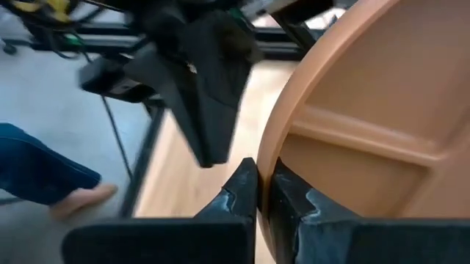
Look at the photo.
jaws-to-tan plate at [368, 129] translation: 5.1 cm to the right, 1.8 cm up, 0.6 cm forward
